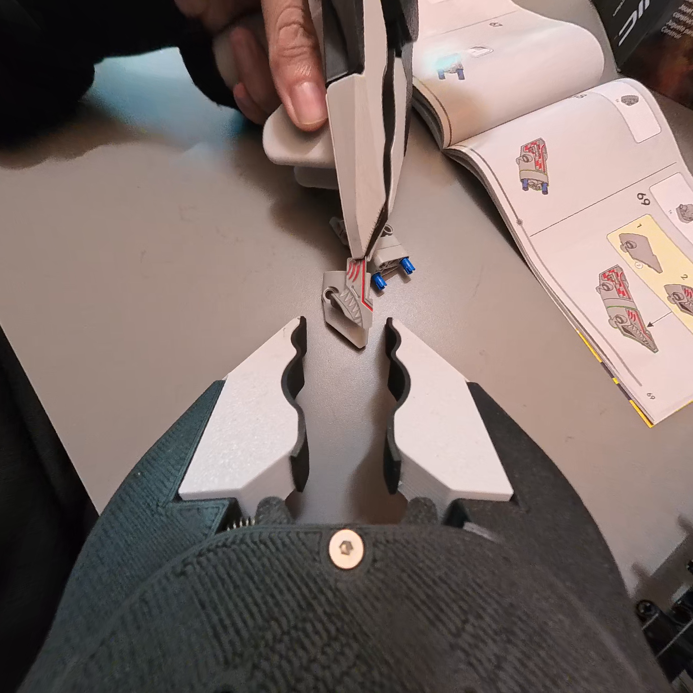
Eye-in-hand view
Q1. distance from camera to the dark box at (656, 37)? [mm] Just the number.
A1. 191

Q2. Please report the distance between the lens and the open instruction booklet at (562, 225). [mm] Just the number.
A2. 171

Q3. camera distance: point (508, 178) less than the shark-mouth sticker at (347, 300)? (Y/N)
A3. N

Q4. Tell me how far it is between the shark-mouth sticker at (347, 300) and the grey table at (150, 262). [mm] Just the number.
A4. 116

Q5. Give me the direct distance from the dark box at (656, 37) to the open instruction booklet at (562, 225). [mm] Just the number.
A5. 154

